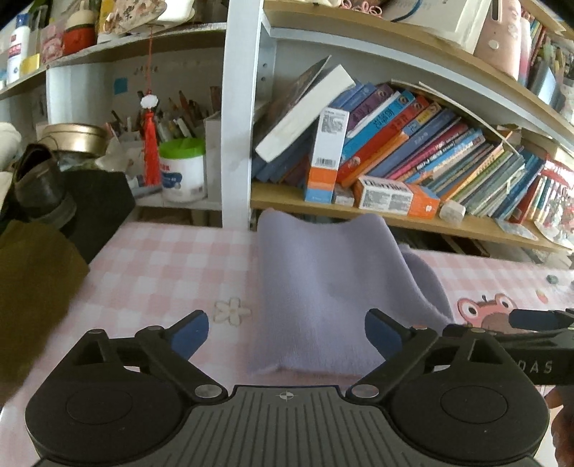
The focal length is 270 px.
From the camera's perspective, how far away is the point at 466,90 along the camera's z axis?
0.460 m

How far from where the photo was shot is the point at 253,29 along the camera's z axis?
238 mm

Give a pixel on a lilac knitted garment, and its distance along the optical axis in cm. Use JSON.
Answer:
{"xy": [323, 287], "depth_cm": 24.5}

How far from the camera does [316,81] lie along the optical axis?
30.0cm

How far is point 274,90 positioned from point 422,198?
390 mm

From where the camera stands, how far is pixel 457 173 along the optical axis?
17.05 inches

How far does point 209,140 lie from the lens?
0.396 meters

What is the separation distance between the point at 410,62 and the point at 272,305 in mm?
460

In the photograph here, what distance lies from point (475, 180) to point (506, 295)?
9.43 inches

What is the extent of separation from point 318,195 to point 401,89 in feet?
0.761

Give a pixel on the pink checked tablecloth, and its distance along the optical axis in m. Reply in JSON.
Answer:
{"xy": [172, 266], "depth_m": 0.315}

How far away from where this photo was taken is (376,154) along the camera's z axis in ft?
1.344

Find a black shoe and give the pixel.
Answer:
(39, 179)

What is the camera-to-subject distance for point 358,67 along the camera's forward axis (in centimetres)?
48.1

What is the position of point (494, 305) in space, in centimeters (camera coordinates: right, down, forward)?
(31.1, 8.7, 30.7)

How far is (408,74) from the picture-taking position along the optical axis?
468mm

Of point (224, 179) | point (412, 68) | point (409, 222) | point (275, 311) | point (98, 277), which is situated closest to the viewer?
point (275, 311)

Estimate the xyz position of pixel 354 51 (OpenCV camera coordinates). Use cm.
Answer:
(14.7, -42.9, 45.9)

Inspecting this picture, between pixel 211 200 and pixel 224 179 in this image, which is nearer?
pixel 224 179

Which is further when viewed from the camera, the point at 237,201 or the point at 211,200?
the point at 211,200
